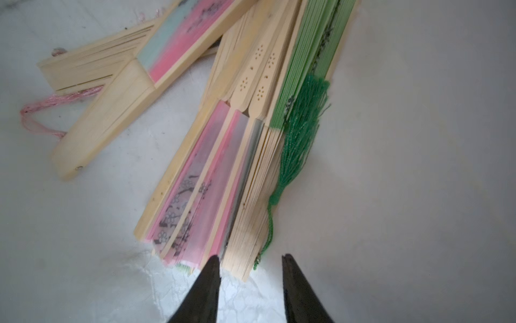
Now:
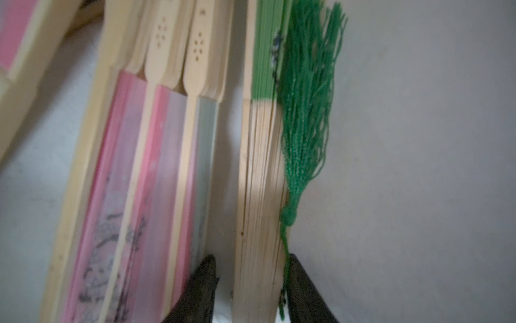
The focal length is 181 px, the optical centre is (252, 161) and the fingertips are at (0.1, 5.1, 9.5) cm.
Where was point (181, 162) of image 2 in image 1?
[238, 153]
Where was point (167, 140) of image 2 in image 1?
[233, 139]
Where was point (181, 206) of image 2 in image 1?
[233, 178]
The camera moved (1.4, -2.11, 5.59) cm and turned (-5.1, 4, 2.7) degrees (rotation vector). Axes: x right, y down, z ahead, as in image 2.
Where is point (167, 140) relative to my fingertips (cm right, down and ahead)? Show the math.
Match in image 1: (233, 139)
Lens distortion: small
Corrected for the turn = (233, 139) rotated by (5.1, -4, -2.7) degrees = (218, 123)
Disparity in x = 218 − 167 = 51 px
Pixels from centre = 218 − 252 = -34 px
Depth = (focal length × move right − pixels from centre × move ahead) / disparity = (181 × 1.4 − (-34) × 5.59) / 51 = (253.4 − (-190.06)) / 51 = 443.46 / 51 = 8.7 cm
Right of the camera = (x − centre x) × depth / focal length = (167 − 252) × 8.7 / 181 = -4.1 cm
Down from the camera = (y − centre y) × depth / focal length = (140 − 161) × 8.7 / 181 = -1.0 cm
Offset = (right, down, depth) − fingertips = (-4.1, -1.0, 8.7) − (0.1, 5.1, 9.5) = (-4.2, -6.1, -0.8) cm
Is that point where the fingertips would close? no
